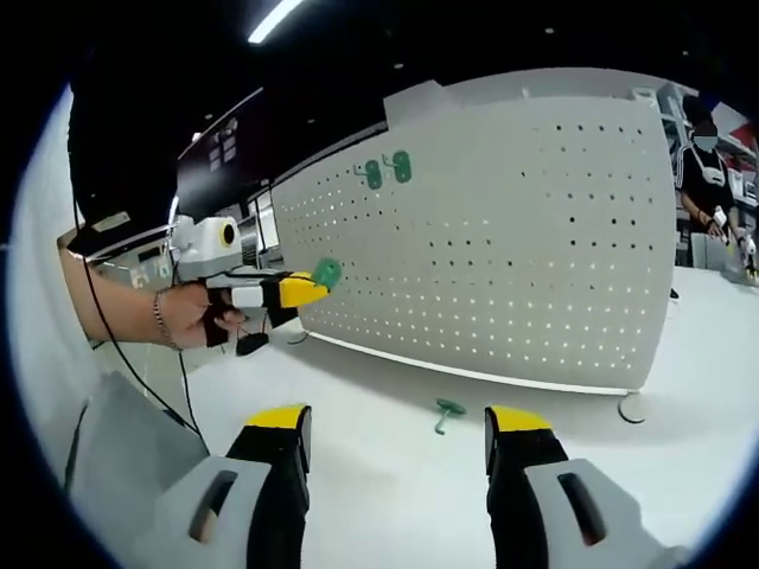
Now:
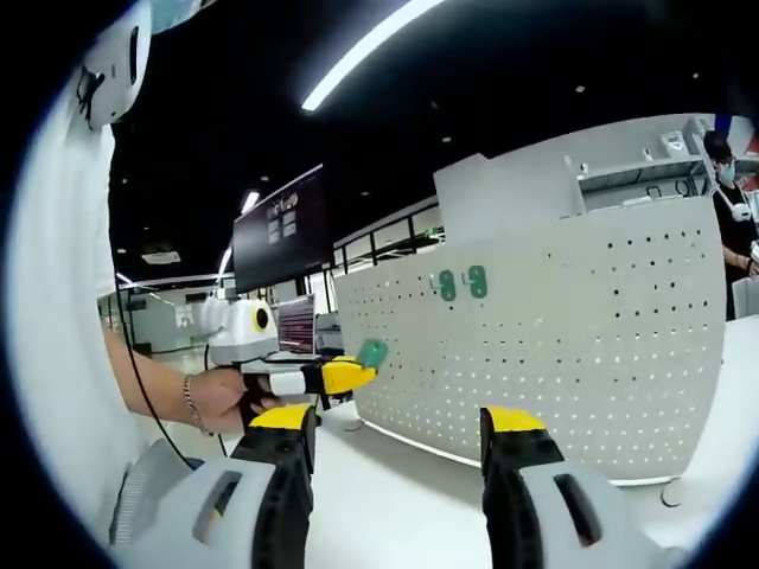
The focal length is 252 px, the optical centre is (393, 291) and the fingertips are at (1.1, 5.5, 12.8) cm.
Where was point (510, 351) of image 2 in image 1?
[457, 253]
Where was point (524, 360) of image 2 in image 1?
[473, 262]
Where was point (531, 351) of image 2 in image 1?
[480, 252]
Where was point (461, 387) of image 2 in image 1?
[409, 293]
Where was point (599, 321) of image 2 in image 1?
[540, 217]
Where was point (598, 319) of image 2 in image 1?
[539, 209]
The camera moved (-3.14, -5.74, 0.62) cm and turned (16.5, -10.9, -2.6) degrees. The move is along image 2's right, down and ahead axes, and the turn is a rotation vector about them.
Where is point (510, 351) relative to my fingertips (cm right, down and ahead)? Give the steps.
Same point in image 1: (457, 253)
Lens distortion: too large to triangulate
Depth by eye: about 29.9 cm
Right of the camera: about 15.3 cm
Down from the camera: about 7.9 cm
Offset = (right, down, depth) - fingertips = (15.3, 7.9, 29.9) - (1.1, 5.5, 12.8) = (14.2, 2.4, 17.1) cm
Would the fingertips close on that exact spot? no
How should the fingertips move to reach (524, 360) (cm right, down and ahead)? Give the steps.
Same point in image 1: (473, 262)
Lens distortion: too large to triangulate
Depth by eye: about 28.5 cm
Right of the camera: about 16.9 cm
Down from the camera: about 9.0 cm
Offset = (right, down, depth) - fingertips = (16.9, 9.0, 28.5) - (1.1, 5.5, 12.8) = (15.8, 3.5, 15.7) cm
Would the fingertips close on that exact spot? no
